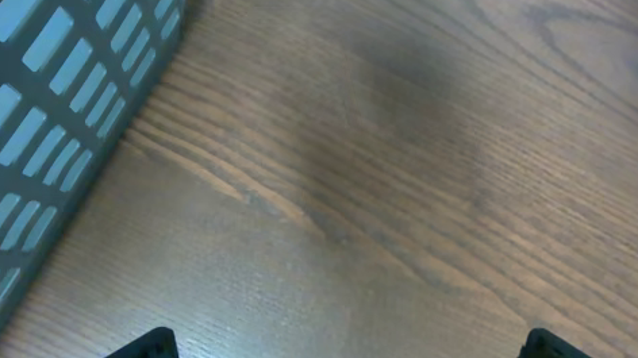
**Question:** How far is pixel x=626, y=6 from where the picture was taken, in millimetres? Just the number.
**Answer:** 386

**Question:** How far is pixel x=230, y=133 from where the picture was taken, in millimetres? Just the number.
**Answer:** 324

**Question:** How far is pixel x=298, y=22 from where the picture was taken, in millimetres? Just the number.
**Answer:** 352

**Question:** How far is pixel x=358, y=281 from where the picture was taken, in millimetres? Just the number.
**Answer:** 304

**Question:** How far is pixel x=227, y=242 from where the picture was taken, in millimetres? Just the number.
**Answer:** 304

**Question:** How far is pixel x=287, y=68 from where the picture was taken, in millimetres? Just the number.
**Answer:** 340

